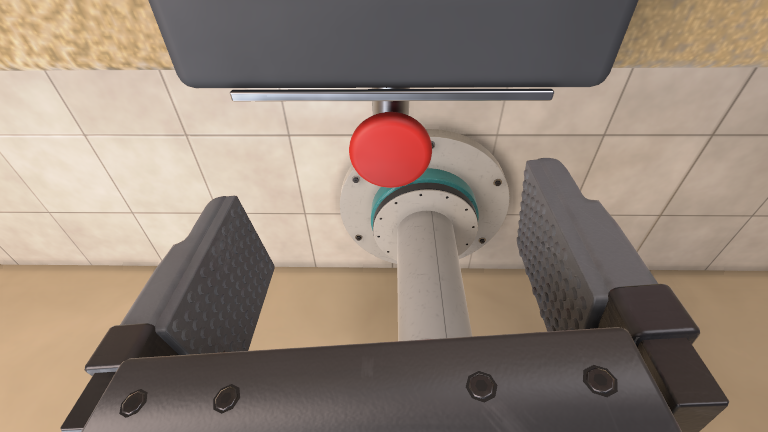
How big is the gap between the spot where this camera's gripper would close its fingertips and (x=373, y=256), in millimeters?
1272

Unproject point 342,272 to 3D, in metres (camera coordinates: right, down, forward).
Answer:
(-0.161, 0.219, 1.419)

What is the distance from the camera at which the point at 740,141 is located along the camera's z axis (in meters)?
1.04

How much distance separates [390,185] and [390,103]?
0.118 ft

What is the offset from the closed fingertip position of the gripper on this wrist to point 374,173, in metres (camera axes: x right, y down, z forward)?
(-0.004, -0.020, 0.031)

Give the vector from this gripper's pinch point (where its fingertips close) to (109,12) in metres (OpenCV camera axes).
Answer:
(-0.130, -0.098, 0.043)

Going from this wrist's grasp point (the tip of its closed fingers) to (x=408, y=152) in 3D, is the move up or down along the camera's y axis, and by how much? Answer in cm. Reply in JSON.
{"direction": "up", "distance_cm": 2.8}

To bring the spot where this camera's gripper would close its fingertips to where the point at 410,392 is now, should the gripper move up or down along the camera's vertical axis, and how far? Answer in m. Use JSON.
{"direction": "down", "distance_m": 0.027}

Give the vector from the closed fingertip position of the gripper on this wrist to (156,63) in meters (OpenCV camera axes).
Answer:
(-0.118, -0.081, 0.059)

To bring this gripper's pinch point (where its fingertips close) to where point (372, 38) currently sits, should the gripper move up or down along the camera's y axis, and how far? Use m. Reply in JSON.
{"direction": "up", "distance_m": 0.061}

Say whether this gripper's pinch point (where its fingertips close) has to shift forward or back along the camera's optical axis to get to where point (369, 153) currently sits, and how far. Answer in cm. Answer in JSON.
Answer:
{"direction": "forward", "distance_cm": 2.4}

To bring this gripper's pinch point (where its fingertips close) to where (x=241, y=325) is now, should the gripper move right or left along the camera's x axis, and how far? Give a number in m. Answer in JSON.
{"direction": "left", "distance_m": 0.046}

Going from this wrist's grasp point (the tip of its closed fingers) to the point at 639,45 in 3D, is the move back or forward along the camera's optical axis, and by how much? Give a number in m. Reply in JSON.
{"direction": "forward", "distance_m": 0.048}

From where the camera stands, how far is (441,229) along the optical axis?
3.294ft

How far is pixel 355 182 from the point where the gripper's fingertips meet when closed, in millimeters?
969

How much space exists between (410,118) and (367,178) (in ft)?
0.11

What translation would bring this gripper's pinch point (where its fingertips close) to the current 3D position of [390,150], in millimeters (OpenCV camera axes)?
(3, -29, 23)

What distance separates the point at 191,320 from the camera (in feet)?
0.31

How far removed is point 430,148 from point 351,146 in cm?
3.3

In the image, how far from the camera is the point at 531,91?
0.13m
